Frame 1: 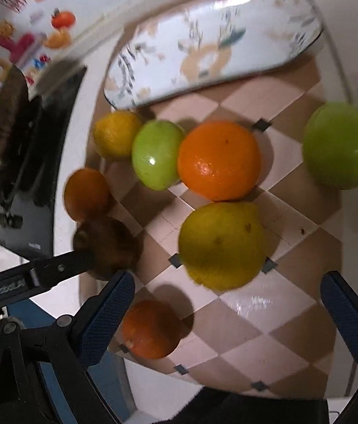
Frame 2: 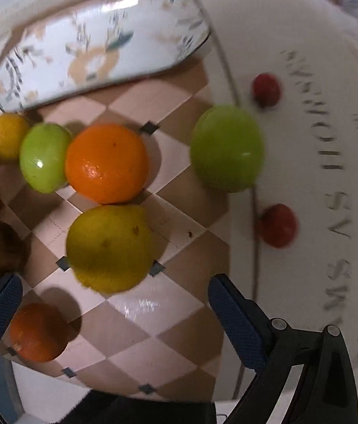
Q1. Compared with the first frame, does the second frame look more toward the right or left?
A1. Right

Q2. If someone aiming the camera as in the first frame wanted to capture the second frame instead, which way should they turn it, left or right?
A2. Right

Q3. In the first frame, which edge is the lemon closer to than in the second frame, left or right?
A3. Right

